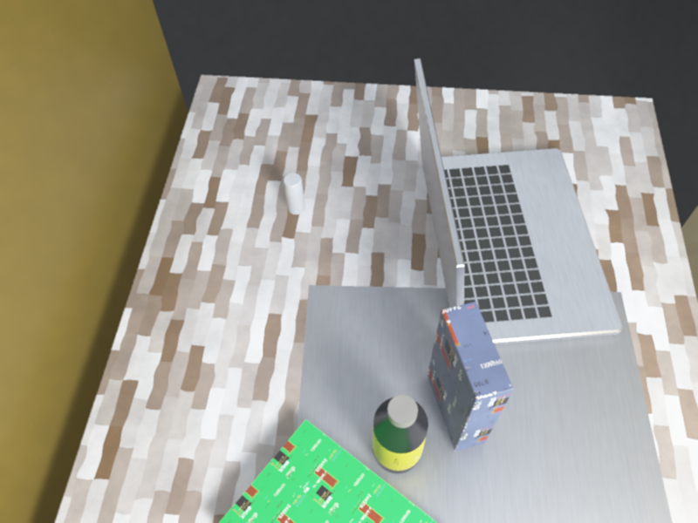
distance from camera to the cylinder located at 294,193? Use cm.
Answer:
90.0
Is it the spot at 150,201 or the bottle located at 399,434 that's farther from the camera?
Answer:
spot at 150,201
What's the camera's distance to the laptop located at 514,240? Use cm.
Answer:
89.6
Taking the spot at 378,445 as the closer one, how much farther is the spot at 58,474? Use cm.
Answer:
13.5
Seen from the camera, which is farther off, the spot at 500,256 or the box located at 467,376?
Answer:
spot at 500,256
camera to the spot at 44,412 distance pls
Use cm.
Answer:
77.7
